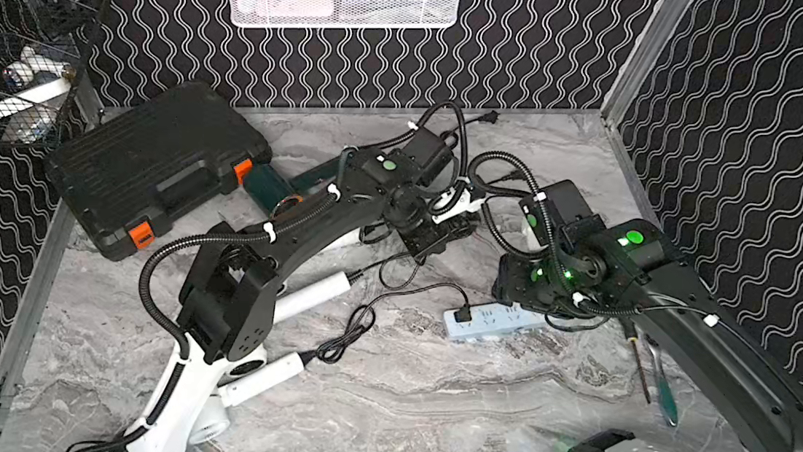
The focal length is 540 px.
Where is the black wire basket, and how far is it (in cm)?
(11, 76), 85.2 cm
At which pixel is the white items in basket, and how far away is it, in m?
(41, 85), 0.779 m
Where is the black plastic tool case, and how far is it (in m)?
(127, 176), 1.029 m
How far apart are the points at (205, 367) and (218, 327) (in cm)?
5.5
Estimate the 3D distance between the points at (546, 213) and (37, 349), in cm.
81.5
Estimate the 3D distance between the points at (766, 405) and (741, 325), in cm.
55.7
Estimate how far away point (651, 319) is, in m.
0.50
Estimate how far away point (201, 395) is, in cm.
61.4
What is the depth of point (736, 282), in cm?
87.3
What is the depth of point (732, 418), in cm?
45.4
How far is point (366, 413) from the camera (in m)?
0.83
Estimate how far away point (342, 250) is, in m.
1.00
